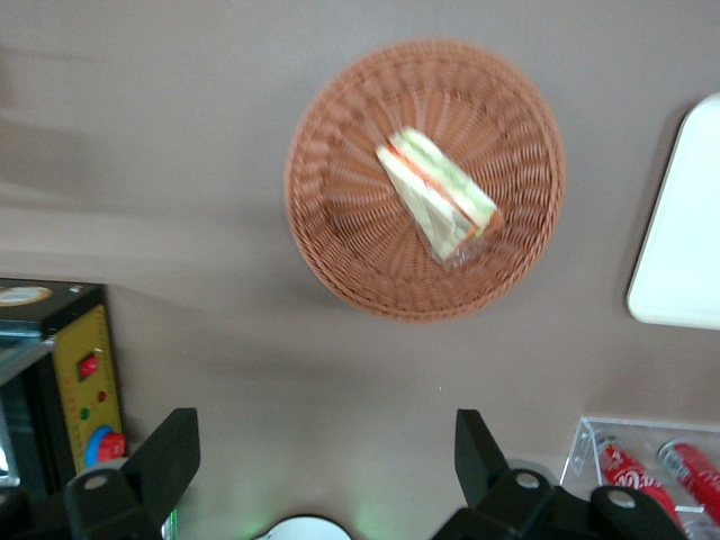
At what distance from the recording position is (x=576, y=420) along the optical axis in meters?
0.607

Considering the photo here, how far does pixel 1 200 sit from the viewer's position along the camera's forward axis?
517 millimetres

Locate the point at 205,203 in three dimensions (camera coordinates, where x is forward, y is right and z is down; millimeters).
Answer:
(515, -187, -86)

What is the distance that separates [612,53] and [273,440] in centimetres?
63.5

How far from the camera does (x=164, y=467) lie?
0.402 feet

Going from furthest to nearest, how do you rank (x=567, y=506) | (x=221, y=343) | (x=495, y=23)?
(x=221, y=343) > (x=495, y=23) > (x=567, y=506)

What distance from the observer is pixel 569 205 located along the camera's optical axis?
0.512 metres

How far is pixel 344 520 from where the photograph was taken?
2.199 feet

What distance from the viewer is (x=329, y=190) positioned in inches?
19.56

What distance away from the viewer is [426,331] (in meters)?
0.567

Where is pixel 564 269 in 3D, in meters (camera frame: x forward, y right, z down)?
(0.537, 0.248, -0.008)

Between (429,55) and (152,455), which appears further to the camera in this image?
(429,55)

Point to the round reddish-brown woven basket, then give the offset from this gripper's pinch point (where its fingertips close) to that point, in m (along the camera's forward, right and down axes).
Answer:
(338, 213), offset (0.342, -0.017, -0.125)

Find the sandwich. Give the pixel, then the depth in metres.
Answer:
(439, 197), 0.410 metres

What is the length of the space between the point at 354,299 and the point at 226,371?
224 mm

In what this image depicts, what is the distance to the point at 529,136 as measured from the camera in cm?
45.4

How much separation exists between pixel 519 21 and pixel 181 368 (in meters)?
0.580

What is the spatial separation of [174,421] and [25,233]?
0.539 m

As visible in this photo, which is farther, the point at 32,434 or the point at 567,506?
the point at 32,434

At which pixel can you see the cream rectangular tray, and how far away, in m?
[682,236], 0.517 m
